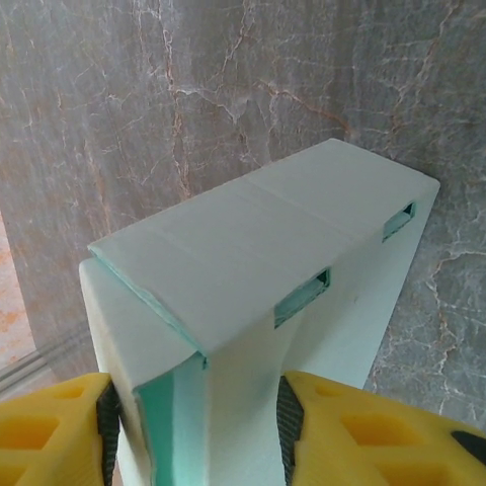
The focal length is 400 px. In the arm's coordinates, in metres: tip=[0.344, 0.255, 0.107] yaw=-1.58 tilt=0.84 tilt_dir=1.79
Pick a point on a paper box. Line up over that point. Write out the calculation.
Paper box: at (272, 273)
Spot straight below the gripper: (201, 388)
Error right in the image ≈ 0.002 m
Error up in the image ≈ 0.025 m
Image right, in the arm's axes = (cos(yaw), sin(yaw)) = (cos(-1.58), sin(-1.58)) = (-0.009, -1.000)
Image up, in the arm's axes = (-sin(yaw), cos(yaw)) = (1.000, -0.009)
Move = error right * image right + error up * image up = 0.002 * (-0.009, -1.000) + 0.025 * (1.000, -0.009) = (0.025, -0.002) m
Target = tip + move = (0.344, 0.255) + (0.025, -0.002) = (0.369, 0.253) m
Length of the move = sqrt(0.025^2 + (-0.002)^2) = 0.025 m
Lined up before the move (within 0.02 m)? 0.025 >= 0.02, so no
